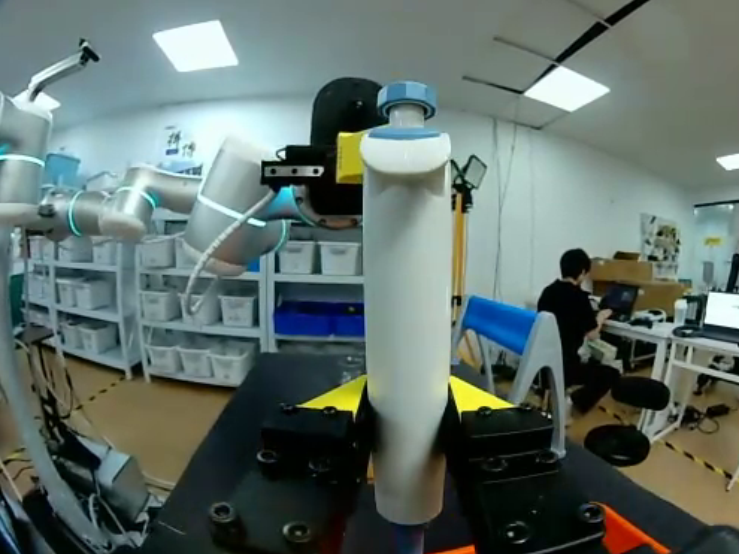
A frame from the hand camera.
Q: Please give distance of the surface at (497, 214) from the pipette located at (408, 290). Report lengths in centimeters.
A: 309.1
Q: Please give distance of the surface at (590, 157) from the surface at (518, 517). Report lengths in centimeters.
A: 417.9
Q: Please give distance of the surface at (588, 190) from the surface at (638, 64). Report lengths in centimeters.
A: 190.2
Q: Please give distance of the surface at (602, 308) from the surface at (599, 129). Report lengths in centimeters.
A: 209.1
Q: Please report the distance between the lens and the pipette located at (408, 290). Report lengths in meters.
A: 0.085
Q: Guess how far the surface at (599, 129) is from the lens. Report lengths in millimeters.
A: 2474
